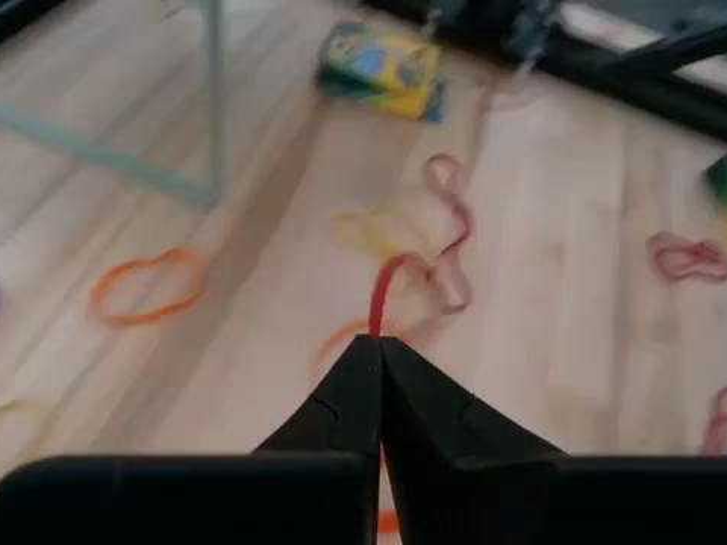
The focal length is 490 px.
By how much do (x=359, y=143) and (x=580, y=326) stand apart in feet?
0.718

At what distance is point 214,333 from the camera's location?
28.5 cm

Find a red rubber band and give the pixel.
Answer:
[379, 297]

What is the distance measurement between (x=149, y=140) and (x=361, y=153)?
0.163m

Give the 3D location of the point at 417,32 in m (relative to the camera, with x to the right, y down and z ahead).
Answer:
(0.056, -0.252, 0.518)

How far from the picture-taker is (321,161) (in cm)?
38.4

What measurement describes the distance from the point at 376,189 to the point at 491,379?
0.163 meters

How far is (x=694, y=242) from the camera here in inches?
16.89

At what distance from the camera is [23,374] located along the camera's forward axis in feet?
0.812

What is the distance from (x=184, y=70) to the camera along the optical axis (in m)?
0.409

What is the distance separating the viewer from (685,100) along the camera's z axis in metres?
0.525

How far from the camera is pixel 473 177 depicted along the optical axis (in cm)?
41.3

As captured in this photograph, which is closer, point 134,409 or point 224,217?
point 134,409

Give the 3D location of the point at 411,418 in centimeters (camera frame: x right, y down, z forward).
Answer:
(0.7, 2.2, 7.3)

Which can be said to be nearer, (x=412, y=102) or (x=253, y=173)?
(x=253, y=173)

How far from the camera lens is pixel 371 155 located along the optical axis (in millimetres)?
401

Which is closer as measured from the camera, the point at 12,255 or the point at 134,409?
the point at 134,409

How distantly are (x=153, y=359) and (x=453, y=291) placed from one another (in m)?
0.198
